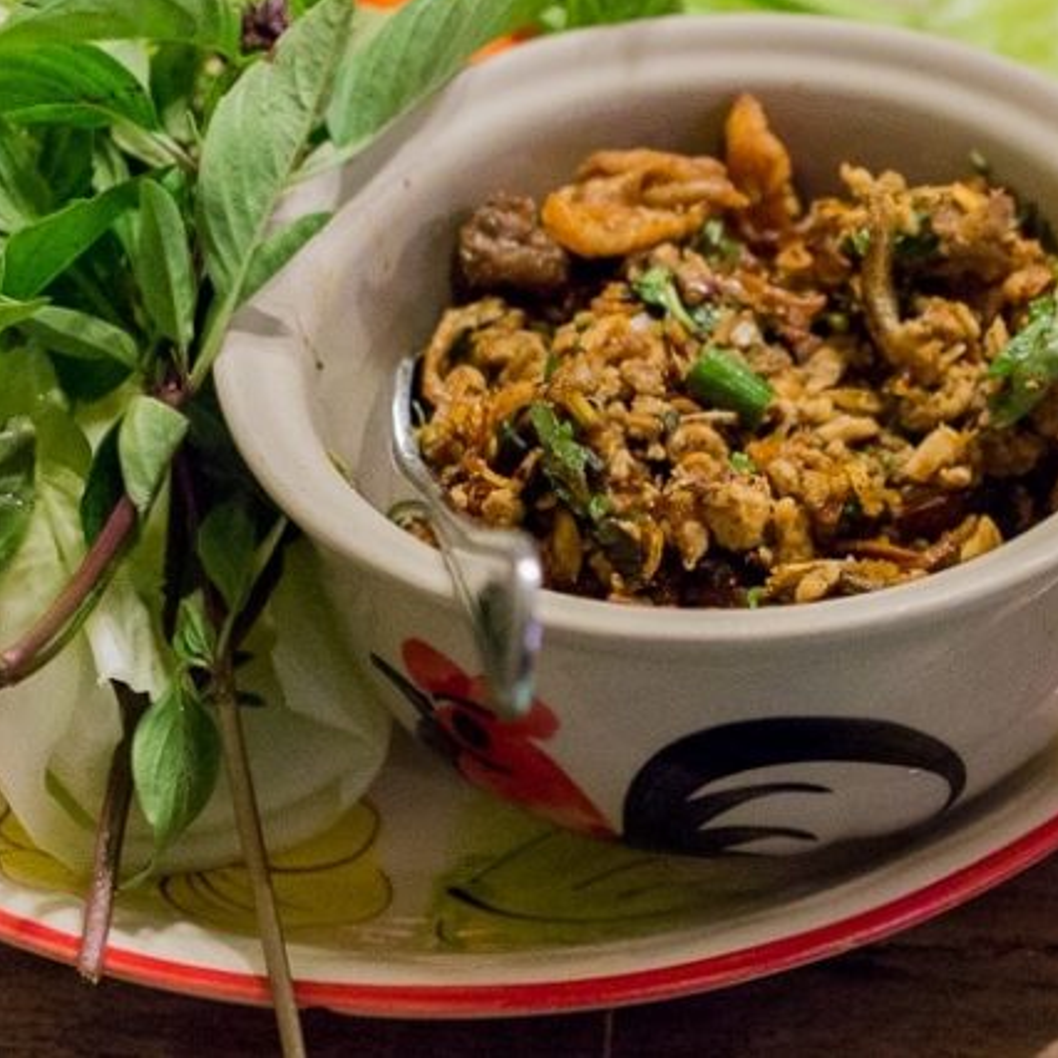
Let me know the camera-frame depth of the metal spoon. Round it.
36 centimetres.
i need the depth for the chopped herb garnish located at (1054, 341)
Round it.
41 centimetres.
